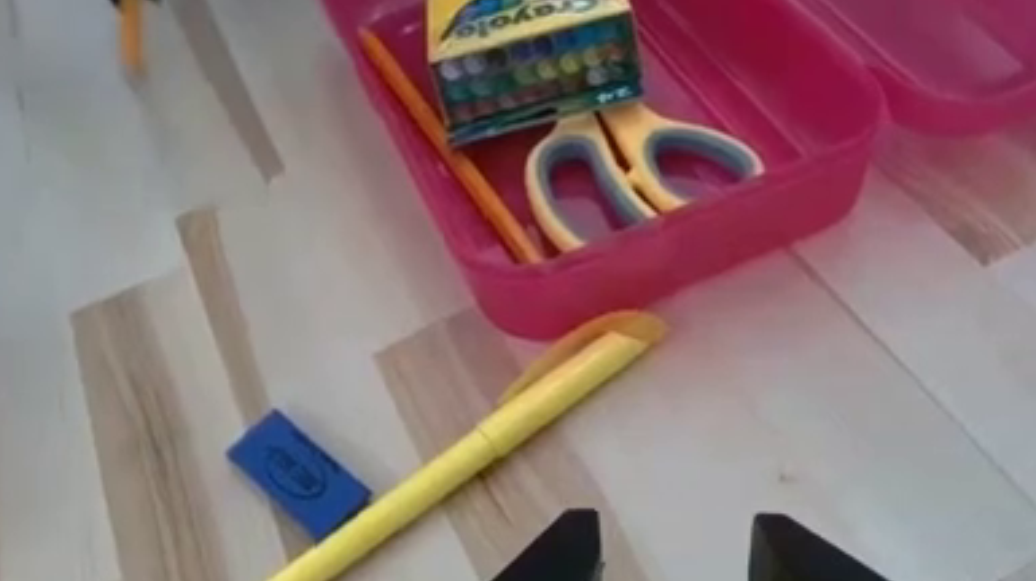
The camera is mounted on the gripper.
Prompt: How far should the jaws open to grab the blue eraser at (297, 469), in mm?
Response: 19 mm

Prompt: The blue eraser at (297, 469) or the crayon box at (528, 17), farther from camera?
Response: The crayon box is further away.

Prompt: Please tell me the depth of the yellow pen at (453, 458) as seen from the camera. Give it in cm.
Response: The yellow pen at (453, 458) sits about 24.0 cm away.

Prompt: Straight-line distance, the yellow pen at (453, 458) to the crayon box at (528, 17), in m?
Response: Straight line: 0.156 m.

